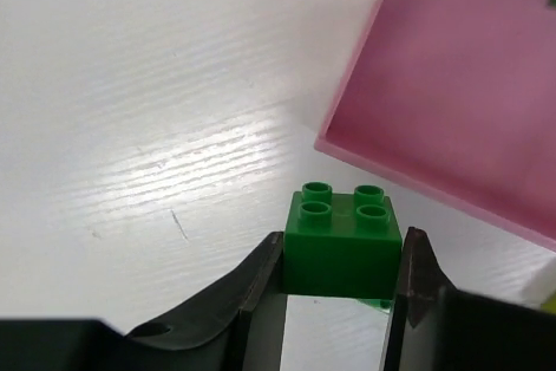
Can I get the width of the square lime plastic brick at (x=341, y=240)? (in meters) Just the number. 0.032
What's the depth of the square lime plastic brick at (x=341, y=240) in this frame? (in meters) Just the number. 0.128
